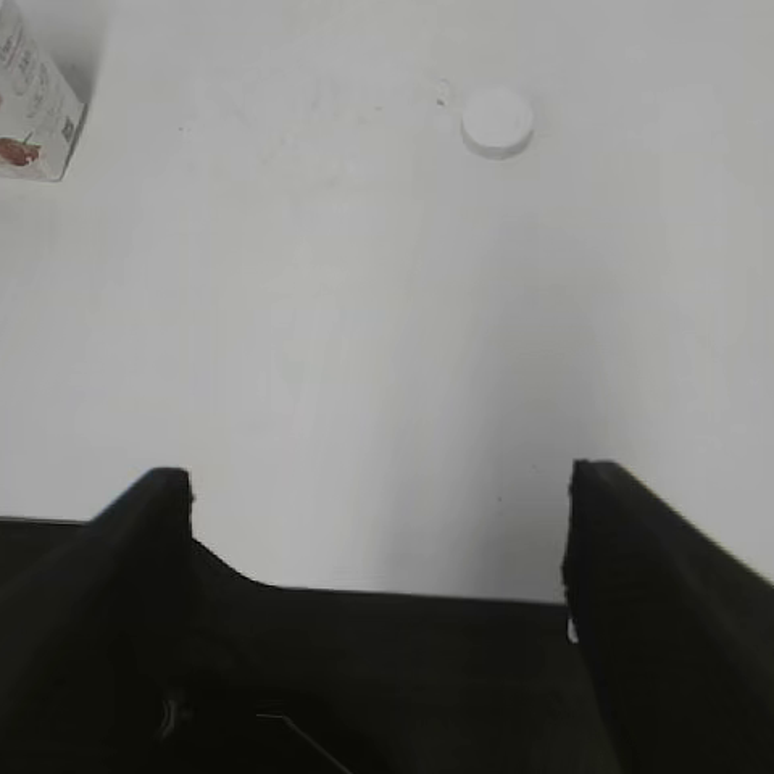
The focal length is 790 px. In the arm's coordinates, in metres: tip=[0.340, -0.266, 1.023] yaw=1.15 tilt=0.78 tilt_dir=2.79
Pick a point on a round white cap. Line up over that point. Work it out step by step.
Round white cap: pixel (499, 113)
Where the gripper would land: (412, 605)
Gap right in the image: about 0.056 m
Gap up in the image: about 0.264 m
Image right, in the arm's axes = (cos(yaw), sin(yaw)) = (cos(1.15), sin(1.15)) = (0.408, 0.913)
Image up, in the arm's axes = (-sin(yaw), cos(yaw)) = (-0.913, 0.408)
Move = gap right * image right + gap up * image up = 0.056 * (0.408, 0.913) + 0.264 * (-0.913, 0.408) = (-0.218, 0.159) m
Goal = tip + move = (0.340, -0.266) + (-0.218, 0.159) = (0.122, -0.107) m
Distance to move = sqrt((-0.218)^2 + 0.159^2) = 0.270 m
Lined up already (within 0.02 m)? 0.270 >= 0.02, so no
